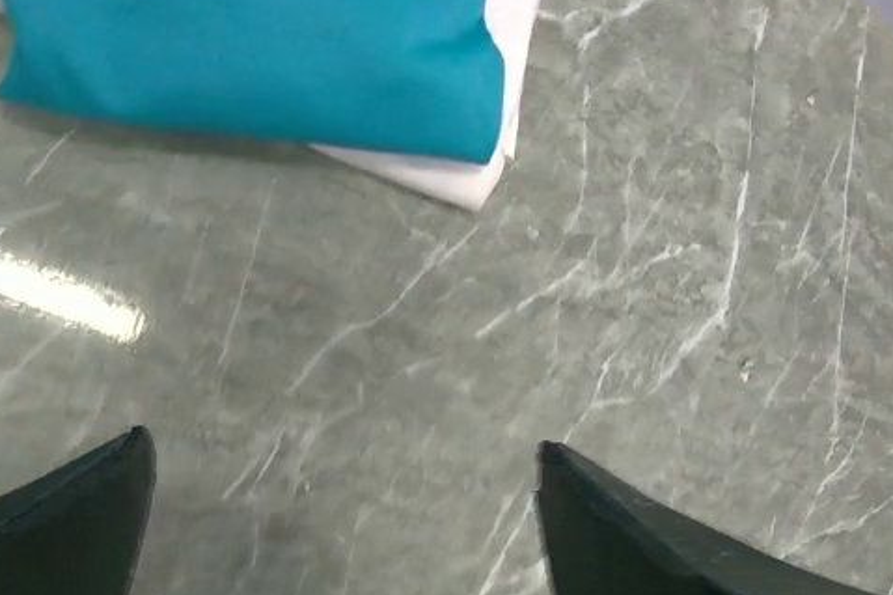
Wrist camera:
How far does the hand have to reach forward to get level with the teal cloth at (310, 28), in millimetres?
210 mm.
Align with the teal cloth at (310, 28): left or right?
Left.
